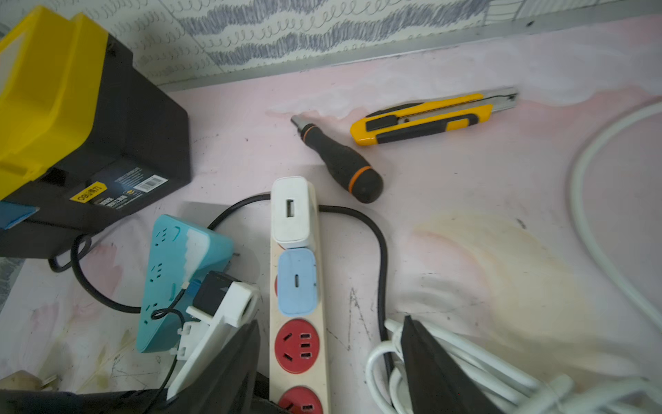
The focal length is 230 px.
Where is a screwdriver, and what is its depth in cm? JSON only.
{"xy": [340, 161], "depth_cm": 23.5}
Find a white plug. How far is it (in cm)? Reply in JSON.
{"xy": [289, 209], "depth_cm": 16.7}
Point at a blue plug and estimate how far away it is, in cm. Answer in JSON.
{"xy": [298, 281], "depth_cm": 17.1}
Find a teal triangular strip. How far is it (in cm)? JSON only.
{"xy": [174, 279], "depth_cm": 24.9}
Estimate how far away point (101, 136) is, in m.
0.235
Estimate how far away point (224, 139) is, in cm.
35.6
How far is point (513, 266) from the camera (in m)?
0.189
